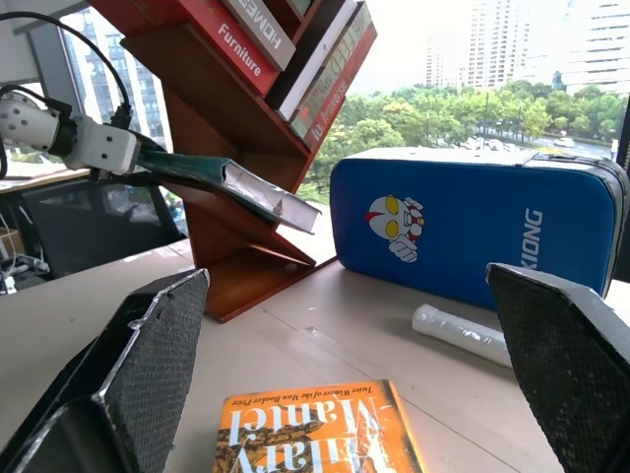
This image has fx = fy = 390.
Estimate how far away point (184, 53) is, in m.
0.391
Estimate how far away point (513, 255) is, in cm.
40.4
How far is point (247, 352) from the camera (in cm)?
41.9
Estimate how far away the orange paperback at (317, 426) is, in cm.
29.5
